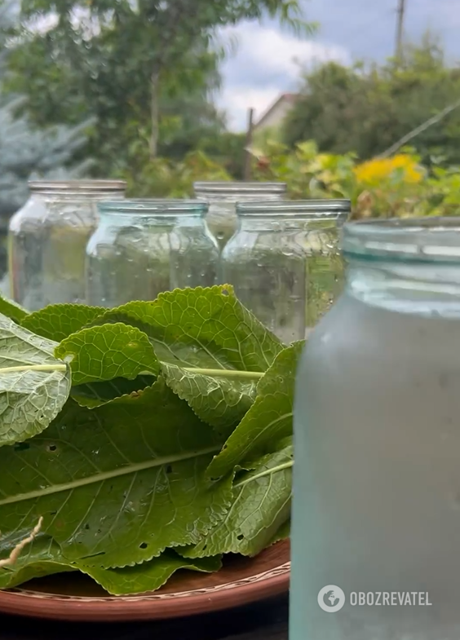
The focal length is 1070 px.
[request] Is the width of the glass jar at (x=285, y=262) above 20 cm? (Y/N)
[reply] N.
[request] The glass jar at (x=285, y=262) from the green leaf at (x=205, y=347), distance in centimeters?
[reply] About 14.9 cm.
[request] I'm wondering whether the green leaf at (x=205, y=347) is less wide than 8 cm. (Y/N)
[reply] N.
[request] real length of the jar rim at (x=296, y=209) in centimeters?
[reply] About 8.8 cm.
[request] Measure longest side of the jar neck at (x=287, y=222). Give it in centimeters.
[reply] About 8.2 cm.
